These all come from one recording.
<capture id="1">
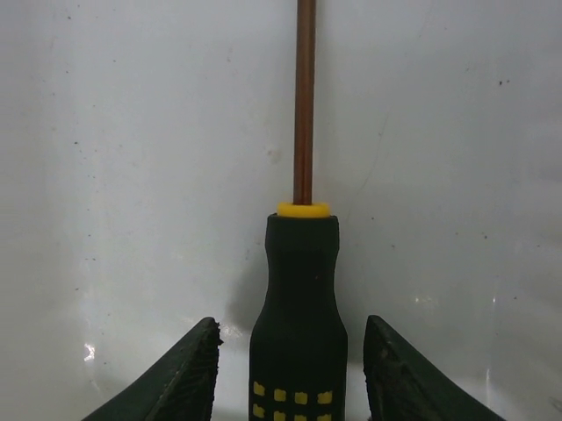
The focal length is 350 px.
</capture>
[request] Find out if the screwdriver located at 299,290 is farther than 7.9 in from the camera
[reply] No.
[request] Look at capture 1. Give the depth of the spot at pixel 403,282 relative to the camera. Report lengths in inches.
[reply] 3.9 in.
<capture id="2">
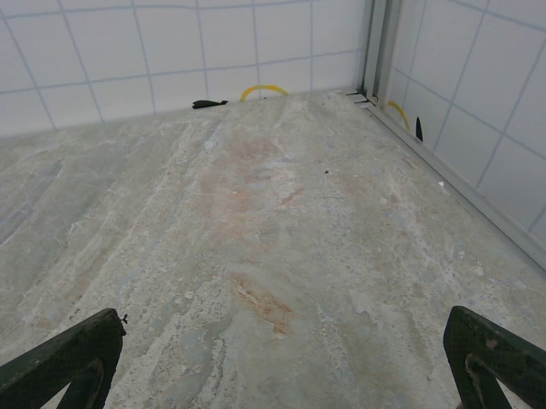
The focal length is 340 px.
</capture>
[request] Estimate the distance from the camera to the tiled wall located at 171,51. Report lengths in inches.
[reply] 16.5 in.
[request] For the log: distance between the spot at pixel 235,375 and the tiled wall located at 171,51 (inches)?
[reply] 15.3 in.
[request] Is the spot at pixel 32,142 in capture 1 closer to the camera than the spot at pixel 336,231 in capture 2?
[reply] Yes.
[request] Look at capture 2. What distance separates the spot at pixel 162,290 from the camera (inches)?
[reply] 8.7 in.
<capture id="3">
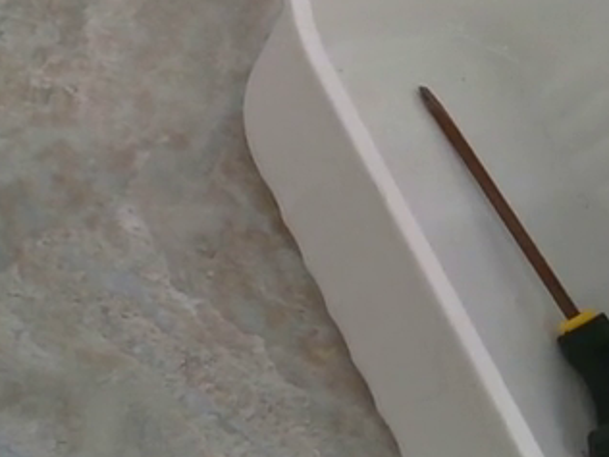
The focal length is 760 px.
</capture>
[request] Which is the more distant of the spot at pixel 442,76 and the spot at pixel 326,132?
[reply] The spot at pixel 442,76.
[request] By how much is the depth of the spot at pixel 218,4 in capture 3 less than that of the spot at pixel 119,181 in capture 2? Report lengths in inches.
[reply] 2.2 in.
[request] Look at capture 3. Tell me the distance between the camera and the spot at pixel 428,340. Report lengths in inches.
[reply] 7.1 in.
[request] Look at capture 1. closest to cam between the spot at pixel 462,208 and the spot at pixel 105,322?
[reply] The spot at pixel 462,208.
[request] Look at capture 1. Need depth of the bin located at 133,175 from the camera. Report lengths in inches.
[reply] 4.2 in.
